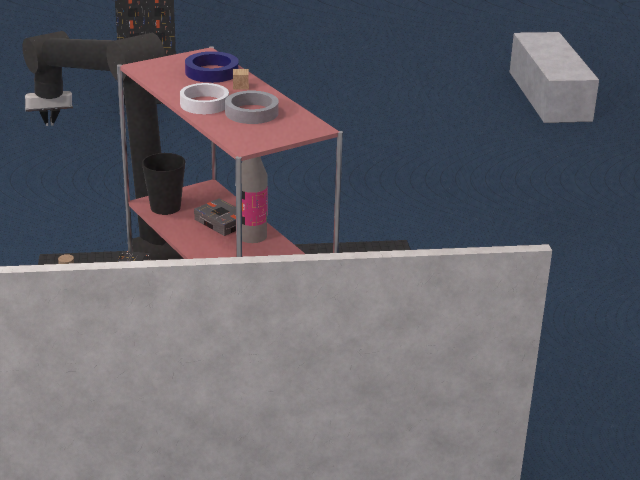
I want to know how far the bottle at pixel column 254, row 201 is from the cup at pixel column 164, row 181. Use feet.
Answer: 0.7 ft.
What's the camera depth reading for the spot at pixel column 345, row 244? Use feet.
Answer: 10.1 ft.
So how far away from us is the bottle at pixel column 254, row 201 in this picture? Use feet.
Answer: 7.8 ft.
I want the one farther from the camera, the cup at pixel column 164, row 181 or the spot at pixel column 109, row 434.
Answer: The cup at pixel column 164, row 181.
